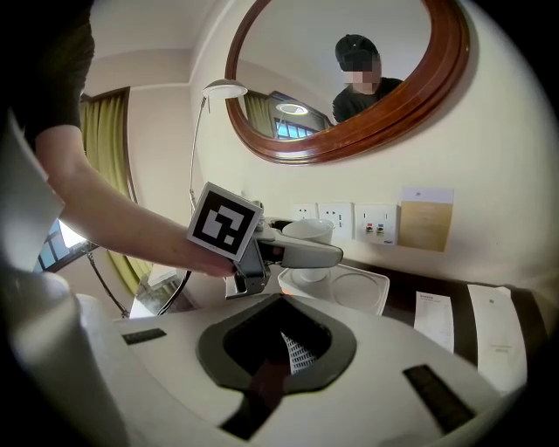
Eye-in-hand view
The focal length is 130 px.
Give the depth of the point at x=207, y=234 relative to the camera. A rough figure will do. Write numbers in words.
Twelve centimetres.
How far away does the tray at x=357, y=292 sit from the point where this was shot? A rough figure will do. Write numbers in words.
Seventeen centimetres.
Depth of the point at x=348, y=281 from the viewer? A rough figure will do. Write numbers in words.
Twenty centimetres.
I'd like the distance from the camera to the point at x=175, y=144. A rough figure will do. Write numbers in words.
Eighty-two centimetres.
